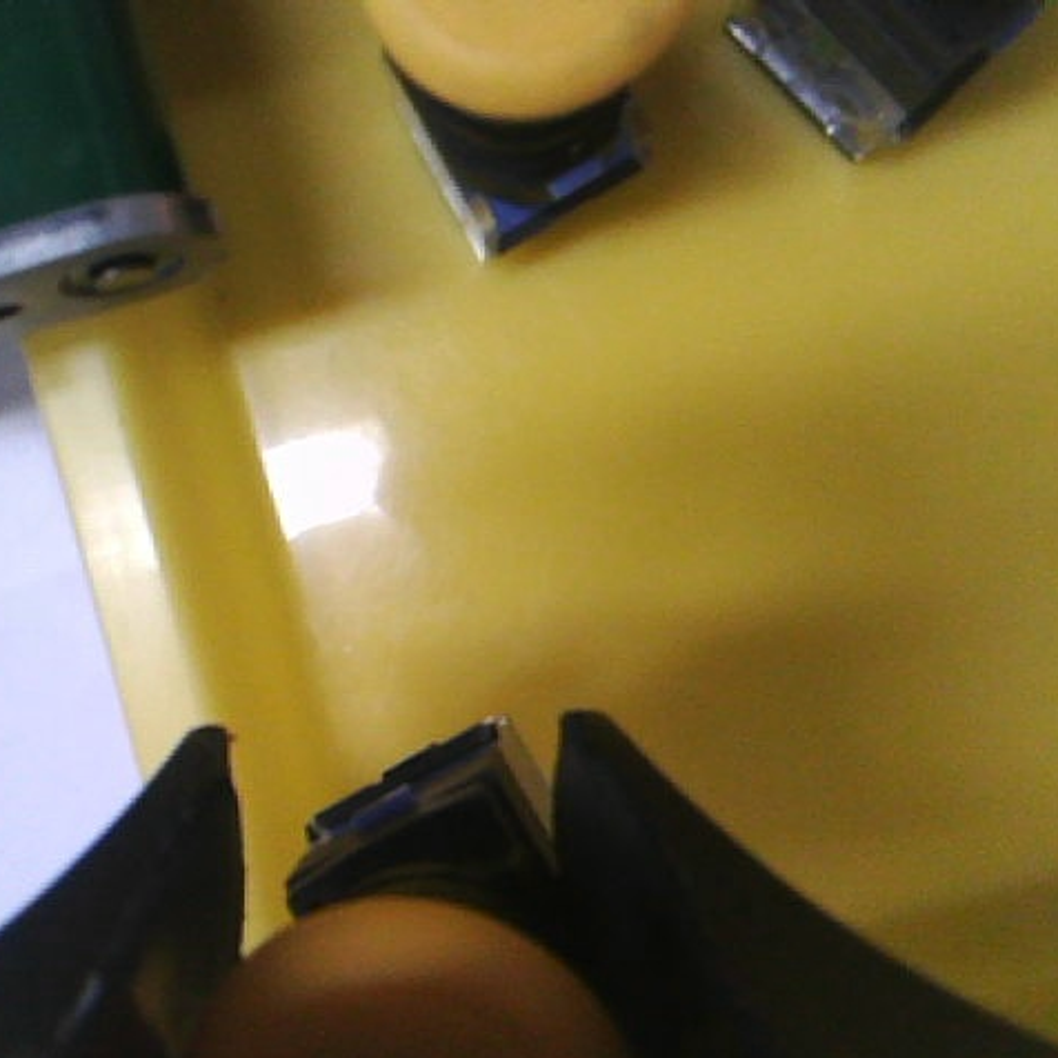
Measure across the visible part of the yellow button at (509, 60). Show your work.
Physical size ≈ 2.8 cm
Opposite edges: (394, 60), (654, 60)
Size in pixels = 654 − 394 = 260 px
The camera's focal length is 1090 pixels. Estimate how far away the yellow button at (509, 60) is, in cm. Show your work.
Depth = focal length × physical size ÷ size in pixels = 1090 × 2.8 ÷ 260 = 11.7 cm
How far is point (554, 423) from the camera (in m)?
0.19
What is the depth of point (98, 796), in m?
0.20
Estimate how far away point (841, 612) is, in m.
0.19
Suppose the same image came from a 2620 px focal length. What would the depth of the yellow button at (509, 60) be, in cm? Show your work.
Depth = focal length × physical size ÷ size in pixels = 2620 × 2.8 ÷ 260 = 28.2 cm
